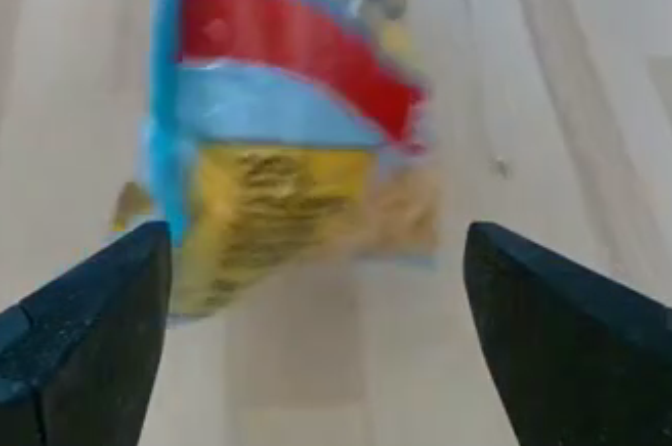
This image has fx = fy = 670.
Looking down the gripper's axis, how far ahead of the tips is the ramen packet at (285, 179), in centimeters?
1.6 centimeters
